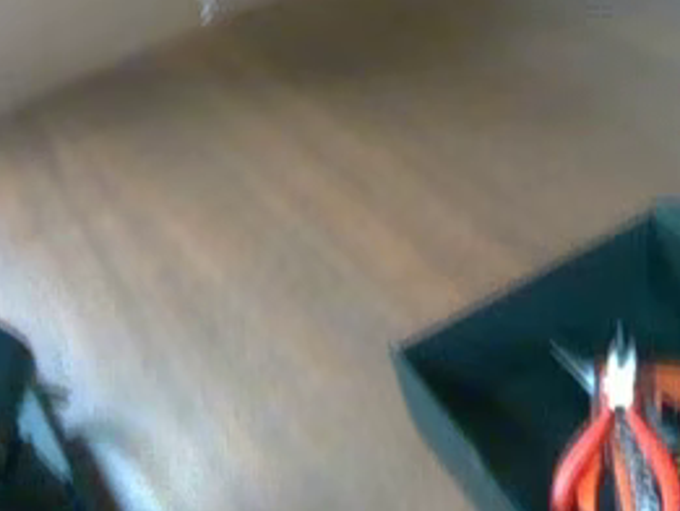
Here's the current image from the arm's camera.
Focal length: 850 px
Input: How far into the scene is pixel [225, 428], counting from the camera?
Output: 56.4 centimeters
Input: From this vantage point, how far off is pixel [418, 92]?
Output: 81.2 centimeters
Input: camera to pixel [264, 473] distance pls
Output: 52.8 centimeters
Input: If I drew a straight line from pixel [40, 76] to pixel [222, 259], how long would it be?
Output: 40.4 centimeters
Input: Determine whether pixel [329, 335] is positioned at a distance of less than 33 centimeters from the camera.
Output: no
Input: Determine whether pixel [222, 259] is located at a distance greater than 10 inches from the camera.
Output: yes
